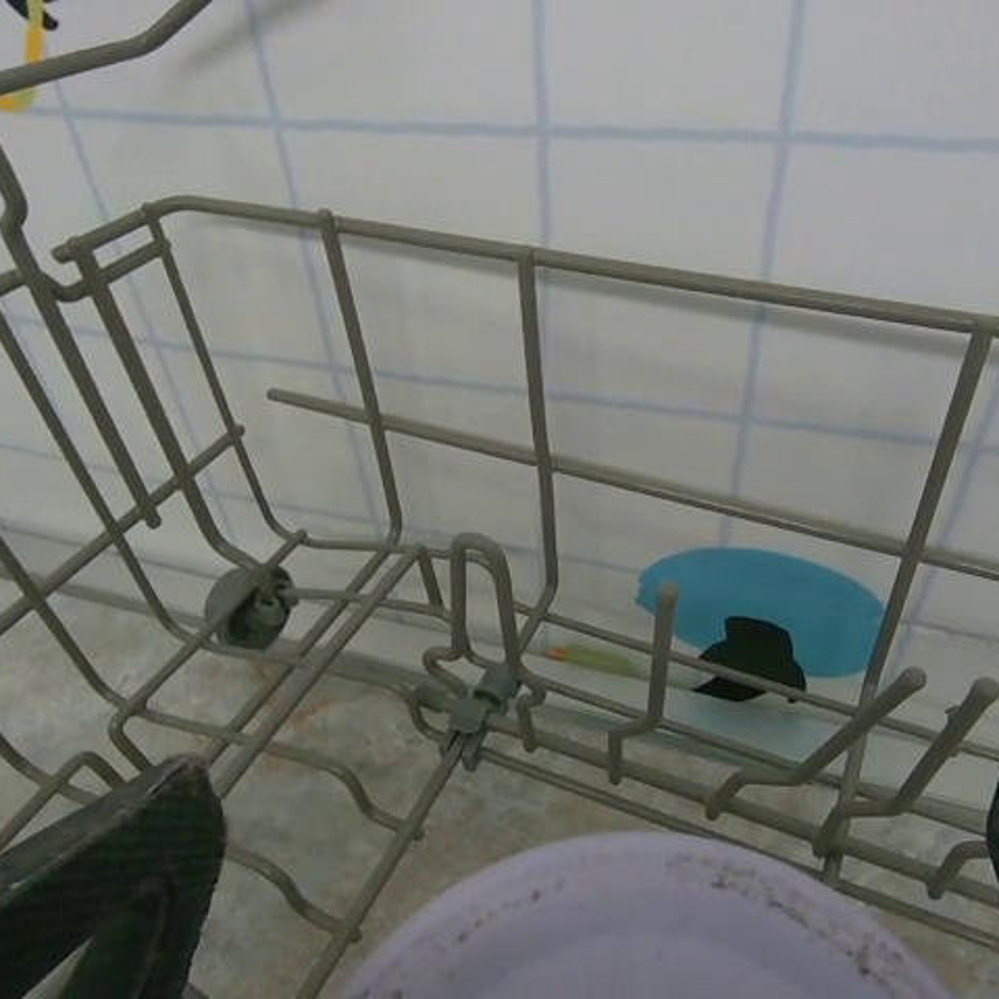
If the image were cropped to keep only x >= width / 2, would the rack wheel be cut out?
Yes.
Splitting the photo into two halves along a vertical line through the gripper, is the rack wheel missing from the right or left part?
Right.
